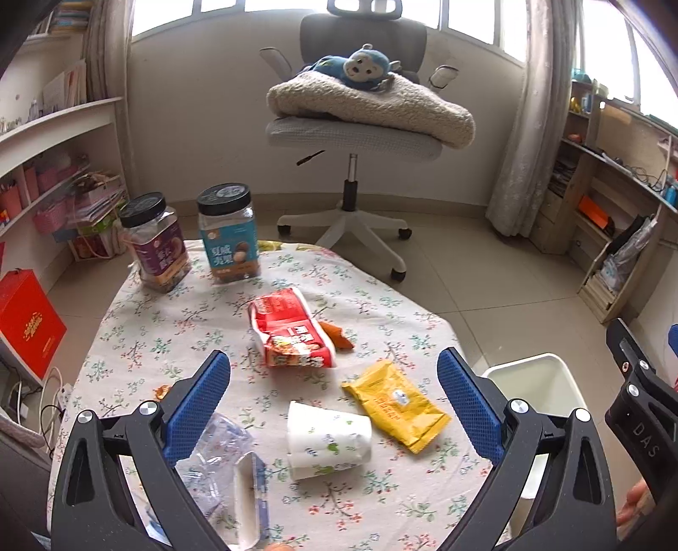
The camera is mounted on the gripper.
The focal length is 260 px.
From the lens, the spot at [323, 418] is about 9.1 inches away.
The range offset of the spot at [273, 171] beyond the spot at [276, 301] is 32.4 inches.
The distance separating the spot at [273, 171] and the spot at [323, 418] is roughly 47.4 inches.
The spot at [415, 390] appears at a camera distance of 11.5 inches.
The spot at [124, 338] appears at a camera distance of 13.0 inches.
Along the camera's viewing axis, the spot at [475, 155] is 47.3 inches out.
